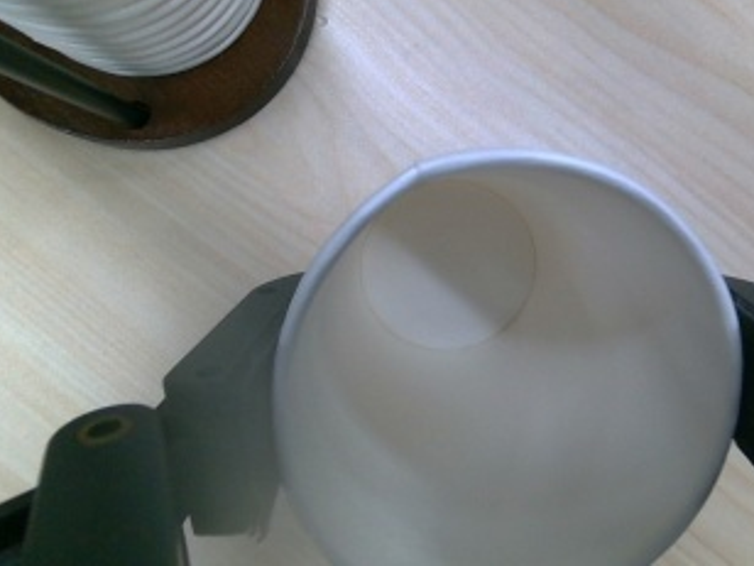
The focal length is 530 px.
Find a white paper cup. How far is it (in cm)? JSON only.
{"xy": [507, 381], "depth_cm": 11.9}
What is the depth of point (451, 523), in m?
0.082
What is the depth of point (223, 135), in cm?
16.8
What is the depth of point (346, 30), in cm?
17.1
